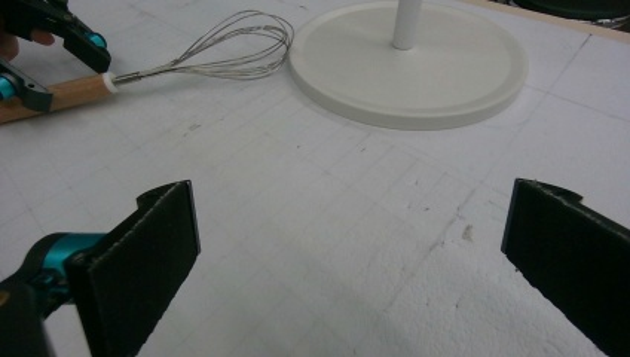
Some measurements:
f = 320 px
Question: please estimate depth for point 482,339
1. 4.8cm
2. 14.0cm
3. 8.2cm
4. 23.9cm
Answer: 2. 14.0cm

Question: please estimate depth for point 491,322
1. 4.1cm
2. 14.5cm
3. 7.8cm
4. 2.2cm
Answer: 2. 14.5cm

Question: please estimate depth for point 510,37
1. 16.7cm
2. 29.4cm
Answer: 2. 29.4cm

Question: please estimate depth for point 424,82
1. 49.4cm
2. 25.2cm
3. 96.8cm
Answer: 2. 25.2cm

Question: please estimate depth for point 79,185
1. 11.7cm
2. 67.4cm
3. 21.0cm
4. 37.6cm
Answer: 3. 21.0cm

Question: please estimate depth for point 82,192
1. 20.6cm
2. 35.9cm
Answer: 1. 20.6cm

